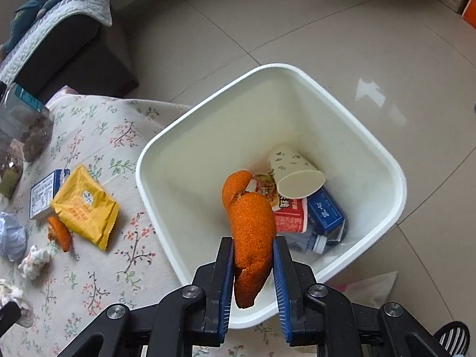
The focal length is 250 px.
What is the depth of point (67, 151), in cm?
31.8
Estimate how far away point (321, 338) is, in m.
0.06
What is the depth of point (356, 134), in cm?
22.5
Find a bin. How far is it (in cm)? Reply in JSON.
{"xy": [275, 104], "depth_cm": 31.0}
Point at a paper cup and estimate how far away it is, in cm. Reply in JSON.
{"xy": [298, 179], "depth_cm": 36.9}
